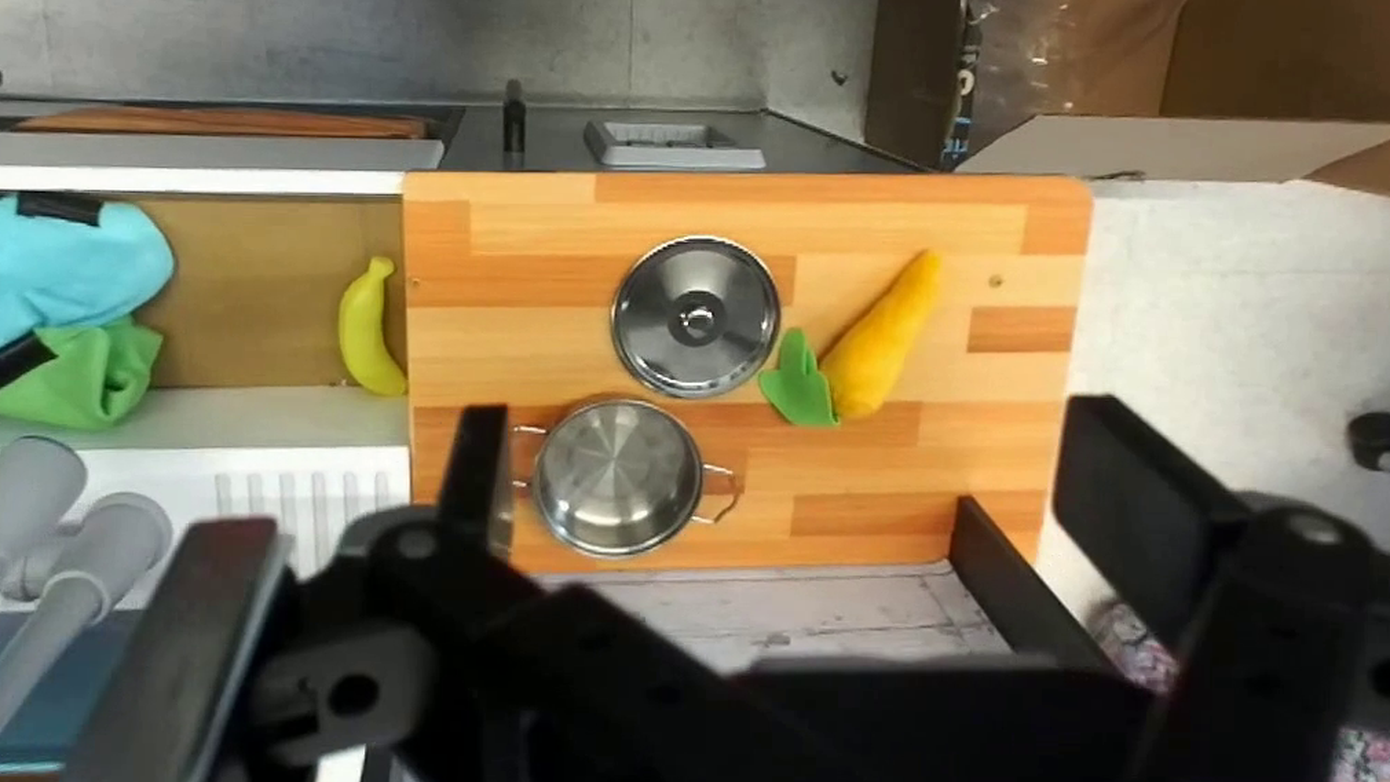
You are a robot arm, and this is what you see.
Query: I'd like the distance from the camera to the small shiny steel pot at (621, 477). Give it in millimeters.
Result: About 607 millimeters.
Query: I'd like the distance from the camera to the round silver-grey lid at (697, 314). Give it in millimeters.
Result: About 583 millimeters.
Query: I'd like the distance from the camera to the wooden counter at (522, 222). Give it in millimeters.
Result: About 562 millimeters.
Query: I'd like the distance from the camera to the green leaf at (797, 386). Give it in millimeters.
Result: About 591 millimeters.
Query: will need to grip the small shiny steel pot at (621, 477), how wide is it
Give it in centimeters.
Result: Looks like 10.1 centimeters.
